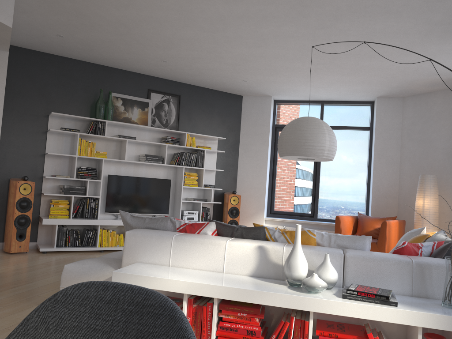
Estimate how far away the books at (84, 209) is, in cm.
612.2
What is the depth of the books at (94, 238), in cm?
611.1
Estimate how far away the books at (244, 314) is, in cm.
254.3
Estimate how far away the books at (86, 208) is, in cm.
614.3
